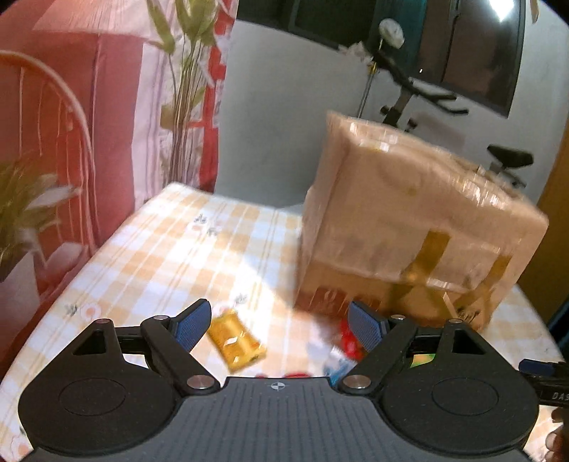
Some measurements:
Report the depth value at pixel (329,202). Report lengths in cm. 23.7cm
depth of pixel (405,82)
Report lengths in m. 0.929m
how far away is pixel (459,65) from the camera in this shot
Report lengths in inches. 40.6in
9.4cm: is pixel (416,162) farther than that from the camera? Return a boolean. true
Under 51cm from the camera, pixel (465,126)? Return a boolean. false
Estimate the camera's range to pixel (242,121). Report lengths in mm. 1075mm
